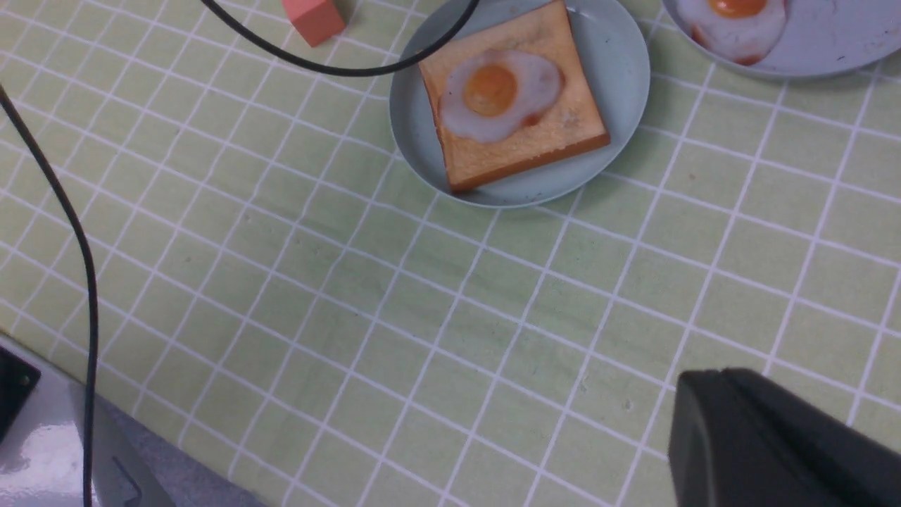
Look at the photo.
Does the plate seen at <608, 36> need moving right or left to be centred horizontally in the frame?
Left.
For moving the toast seen at <567, 132> to the plate seen at <608, 36>, state the direction in the image: up or down.
Up.
Quick check: is the fried egg seen at <505, 83> narrow enough for fingers that open to 9 inches? (yes/no)
Yes.
Measured from the camera's view, what's the offset of the fried egg seen at <505, 83> from the plate seen at <608, 36> in left/right, up/down and forward/back? In inches, please.
3.0 inches to the left / 1.4 inches down / 0.3 inches back.
